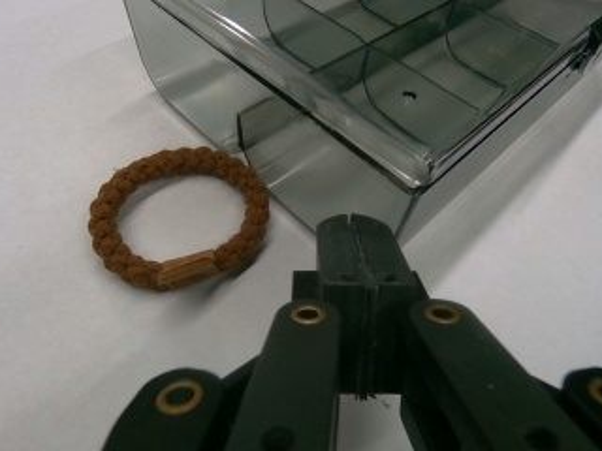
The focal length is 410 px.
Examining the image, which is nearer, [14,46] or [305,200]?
[305,200]

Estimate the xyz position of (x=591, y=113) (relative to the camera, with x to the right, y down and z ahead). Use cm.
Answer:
(13.0, -5.0, 17.8)

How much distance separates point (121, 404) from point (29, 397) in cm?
2.2

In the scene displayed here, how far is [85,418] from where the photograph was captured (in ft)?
0.321

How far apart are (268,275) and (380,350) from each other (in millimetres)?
54

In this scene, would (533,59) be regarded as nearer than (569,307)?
No

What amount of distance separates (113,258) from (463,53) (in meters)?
0.179

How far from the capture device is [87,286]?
4.59 inches

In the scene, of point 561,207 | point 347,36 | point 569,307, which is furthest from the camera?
point 347,36

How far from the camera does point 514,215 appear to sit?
14.2 cm

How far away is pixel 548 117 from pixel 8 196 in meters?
0.209

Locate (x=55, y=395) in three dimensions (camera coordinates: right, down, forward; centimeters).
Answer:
(-6.0, 4.2, 10.0)

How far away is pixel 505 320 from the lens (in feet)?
0.392

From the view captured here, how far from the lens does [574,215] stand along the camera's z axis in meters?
0.144

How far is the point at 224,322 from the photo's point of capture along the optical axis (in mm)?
113

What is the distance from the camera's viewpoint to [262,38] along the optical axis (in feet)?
0.617

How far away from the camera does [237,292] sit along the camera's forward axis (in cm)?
11.9
